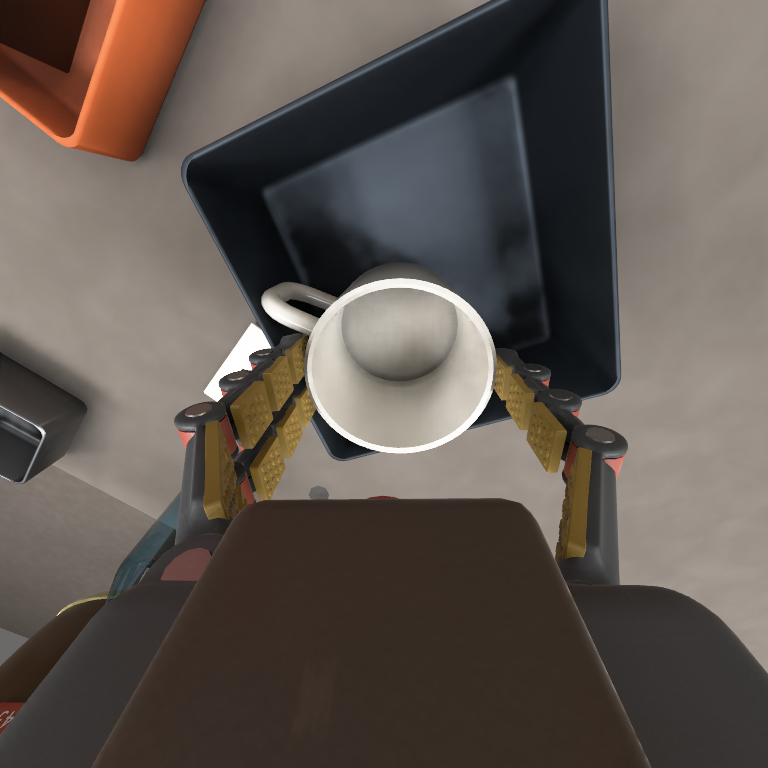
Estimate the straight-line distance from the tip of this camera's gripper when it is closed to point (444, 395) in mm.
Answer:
58

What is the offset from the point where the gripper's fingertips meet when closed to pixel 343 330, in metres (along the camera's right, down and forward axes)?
(-0.039, -0.037, 0.074)

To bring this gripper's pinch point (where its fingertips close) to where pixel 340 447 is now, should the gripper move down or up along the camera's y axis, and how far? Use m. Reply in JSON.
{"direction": "down", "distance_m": 0.048}

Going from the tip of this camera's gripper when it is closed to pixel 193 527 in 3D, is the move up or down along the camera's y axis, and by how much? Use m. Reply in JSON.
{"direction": "down", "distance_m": 0.034}

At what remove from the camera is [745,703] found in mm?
33

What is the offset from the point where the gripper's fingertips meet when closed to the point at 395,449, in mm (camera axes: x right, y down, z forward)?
(-1, 42, 18)

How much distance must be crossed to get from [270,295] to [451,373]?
0.13m

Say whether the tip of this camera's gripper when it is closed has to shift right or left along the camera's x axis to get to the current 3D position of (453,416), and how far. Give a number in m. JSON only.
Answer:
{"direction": "right", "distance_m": 0.034}

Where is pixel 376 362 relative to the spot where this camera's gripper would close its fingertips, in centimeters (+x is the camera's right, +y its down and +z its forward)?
(-1.4, -1.4, 8.5)

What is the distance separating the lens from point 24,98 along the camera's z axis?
0.17 metres

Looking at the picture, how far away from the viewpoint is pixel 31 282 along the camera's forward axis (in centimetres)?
25.9

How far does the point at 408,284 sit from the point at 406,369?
11.7 cm

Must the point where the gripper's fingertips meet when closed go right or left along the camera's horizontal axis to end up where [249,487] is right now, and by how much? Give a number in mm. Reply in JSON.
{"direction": "left", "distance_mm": 58}

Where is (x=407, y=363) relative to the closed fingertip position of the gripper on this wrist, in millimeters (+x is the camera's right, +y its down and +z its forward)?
(11, -13, 84)

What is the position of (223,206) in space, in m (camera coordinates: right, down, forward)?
(-0.085, -0.094, 0.167)

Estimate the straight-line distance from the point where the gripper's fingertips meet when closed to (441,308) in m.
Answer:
0.09

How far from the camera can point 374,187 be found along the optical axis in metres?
0.21

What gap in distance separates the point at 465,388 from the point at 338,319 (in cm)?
9.9

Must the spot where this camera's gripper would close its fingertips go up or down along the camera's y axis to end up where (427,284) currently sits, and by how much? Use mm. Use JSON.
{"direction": "up", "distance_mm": 41}

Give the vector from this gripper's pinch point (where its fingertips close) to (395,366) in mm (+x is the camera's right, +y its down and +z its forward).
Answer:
(1, -10, 86)
